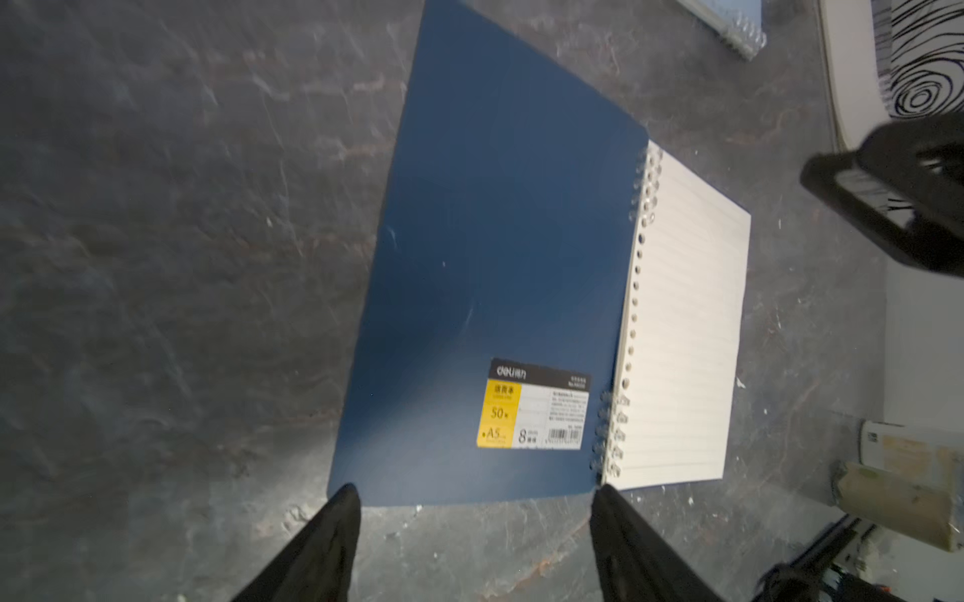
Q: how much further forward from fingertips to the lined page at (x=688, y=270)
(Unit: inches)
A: 6.5 in
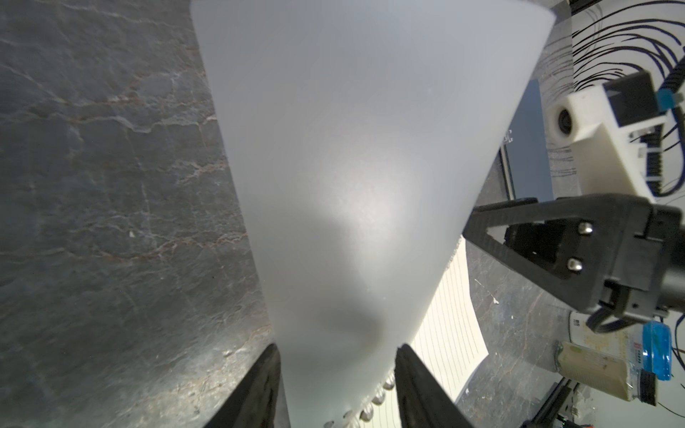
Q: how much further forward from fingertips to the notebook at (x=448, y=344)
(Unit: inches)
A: 3.7 in
